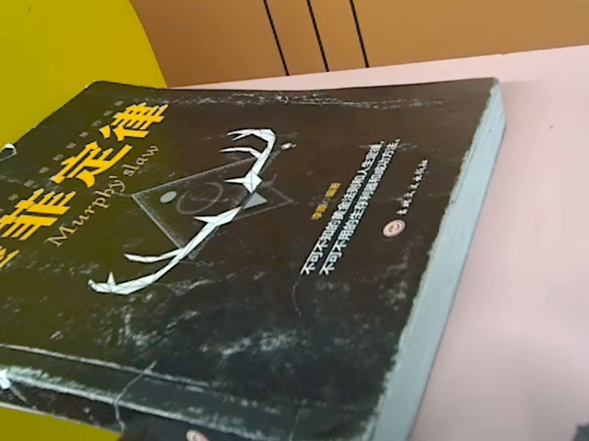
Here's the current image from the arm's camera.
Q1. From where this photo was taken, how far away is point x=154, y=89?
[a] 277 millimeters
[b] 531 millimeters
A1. a

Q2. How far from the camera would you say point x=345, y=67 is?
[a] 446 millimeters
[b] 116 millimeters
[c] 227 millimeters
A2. a

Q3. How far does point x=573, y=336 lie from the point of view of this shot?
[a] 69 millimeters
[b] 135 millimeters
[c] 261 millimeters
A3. b

